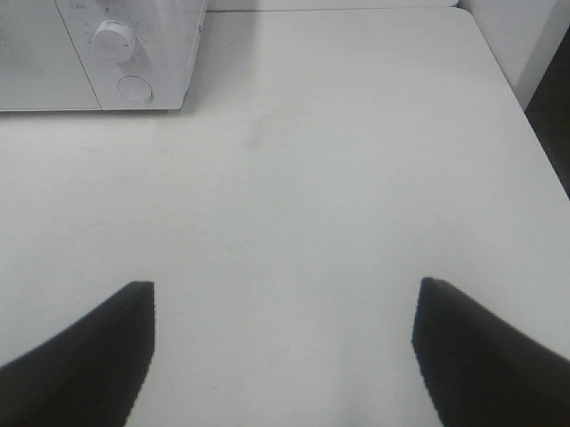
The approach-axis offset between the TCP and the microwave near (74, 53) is 38.4 cm.
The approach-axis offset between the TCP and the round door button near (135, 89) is 40.6 cm.
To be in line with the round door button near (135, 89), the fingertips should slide 15.7 cm to the left.
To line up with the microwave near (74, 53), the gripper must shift left.
